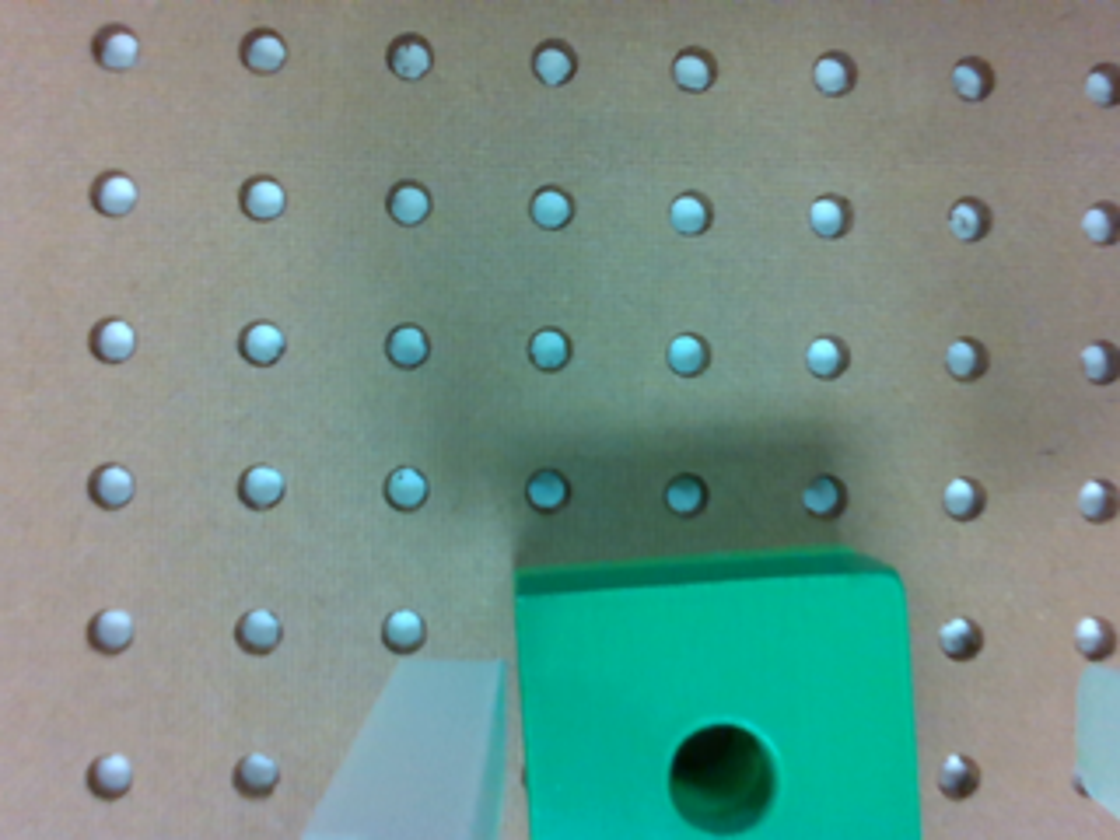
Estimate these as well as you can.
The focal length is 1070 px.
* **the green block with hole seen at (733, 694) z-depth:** 16.4cm
